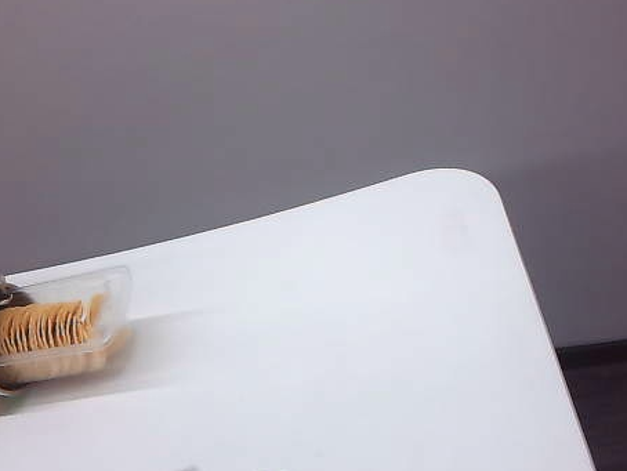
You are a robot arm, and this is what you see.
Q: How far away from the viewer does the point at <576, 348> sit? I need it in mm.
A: 1103 millimetres
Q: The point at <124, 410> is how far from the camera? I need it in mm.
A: 373 millimetres
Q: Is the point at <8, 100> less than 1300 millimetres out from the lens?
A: Yes
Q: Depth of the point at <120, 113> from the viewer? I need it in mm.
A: 799 millimetres
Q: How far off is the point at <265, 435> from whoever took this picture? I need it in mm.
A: 334 millimetres
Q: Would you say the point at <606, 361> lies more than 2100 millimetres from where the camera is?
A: No
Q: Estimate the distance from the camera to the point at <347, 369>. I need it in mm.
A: 354 millimetres
